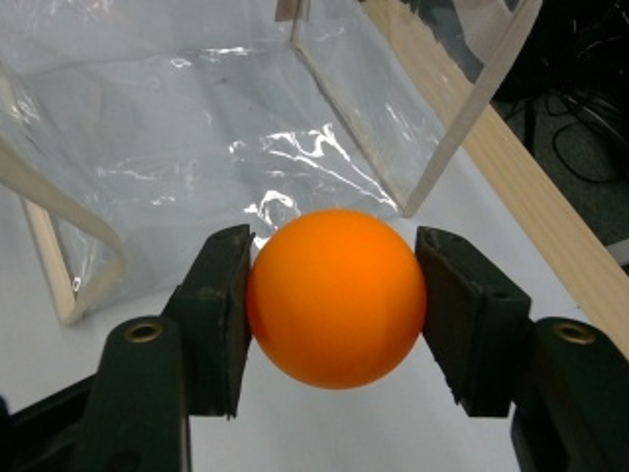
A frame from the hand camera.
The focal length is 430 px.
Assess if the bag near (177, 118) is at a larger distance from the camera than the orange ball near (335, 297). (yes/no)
yes
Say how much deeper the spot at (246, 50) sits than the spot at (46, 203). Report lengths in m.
Estimated 0.246 meters.
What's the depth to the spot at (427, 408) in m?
The depth is 0.263 meters.
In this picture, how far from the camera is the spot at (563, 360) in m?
Estimated at 0.062 meters.
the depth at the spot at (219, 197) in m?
Around 0.298 meters.
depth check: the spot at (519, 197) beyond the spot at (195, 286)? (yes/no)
yes
